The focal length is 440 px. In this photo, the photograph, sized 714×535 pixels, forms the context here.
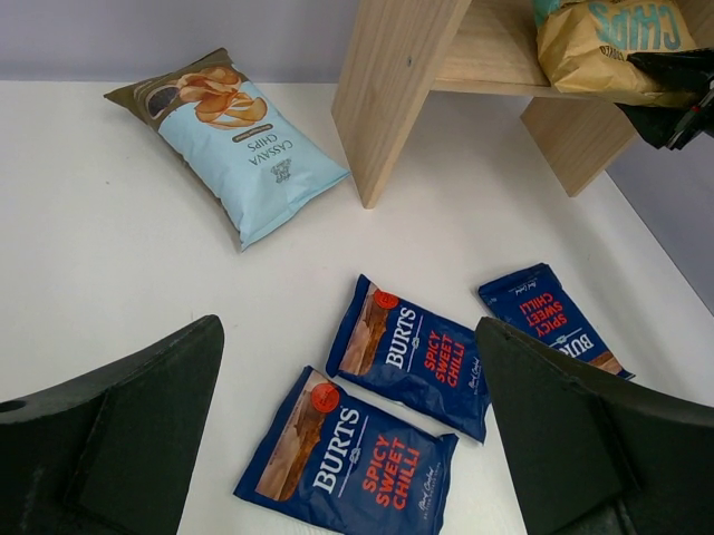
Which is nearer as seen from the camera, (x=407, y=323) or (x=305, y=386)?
(x=305, y=386)

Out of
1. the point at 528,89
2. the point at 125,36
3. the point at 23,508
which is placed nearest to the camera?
the point at 23,508

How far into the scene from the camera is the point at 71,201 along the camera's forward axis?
49.8cm

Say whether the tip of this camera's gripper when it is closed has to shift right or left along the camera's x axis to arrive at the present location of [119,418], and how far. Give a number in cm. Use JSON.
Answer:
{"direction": "left", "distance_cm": 4.4}

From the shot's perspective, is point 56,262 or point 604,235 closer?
point 56,262

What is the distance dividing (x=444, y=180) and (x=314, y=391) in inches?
15.85

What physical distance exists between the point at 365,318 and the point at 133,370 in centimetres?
40.7

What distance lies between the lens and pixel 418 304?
55.0 centimetres

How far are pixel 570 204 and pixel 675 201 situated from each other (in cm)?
22.3

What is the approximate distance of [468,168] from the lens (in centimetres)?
71.1

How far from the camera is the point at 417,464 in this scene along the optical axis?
42.3cm

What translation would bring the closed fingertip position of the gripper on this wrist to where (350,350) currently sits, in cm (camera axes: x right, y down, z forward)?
(-0.7, 6.6, 32.1)

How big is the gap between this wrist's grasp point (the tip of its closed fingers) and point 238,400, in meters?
0.328

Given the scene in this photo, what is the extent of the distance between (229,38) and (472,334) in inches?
21.00

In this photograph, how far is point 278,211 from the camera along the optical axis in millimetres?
534

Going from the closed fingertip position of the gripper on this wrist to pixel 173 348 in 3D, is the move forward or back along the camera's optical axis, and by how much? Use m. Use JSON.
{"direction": "back", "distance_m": 0.040}

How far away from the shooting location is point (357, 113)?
593 millimetres

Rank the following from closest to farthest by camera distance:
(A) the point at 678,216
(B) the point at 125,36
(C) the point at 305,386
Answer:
(C) the point at 305,386 → (B) the point at 125,36 → (A) the point at 678,216

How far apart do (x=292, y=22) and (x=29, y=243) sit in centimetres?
45.4

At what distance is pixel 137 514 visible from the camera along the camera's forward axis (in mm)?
90

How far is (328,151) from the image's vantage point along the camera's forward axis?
648mm

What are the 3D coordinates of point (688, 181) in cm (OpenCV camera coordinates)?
(58.2, -16.0, 75.8)

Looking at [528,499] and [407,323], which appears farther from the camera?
[407,323]

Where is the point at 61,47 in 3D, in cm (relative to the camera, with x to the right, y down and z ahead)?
(-38.6, -29.2, 56.0)

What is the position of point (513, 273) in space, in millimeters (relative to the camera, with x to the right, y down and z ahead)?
(214, 3, 600)

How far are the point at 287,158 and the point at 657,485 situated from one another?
514 millimetres

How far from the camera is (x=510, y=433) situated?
120 millimetres
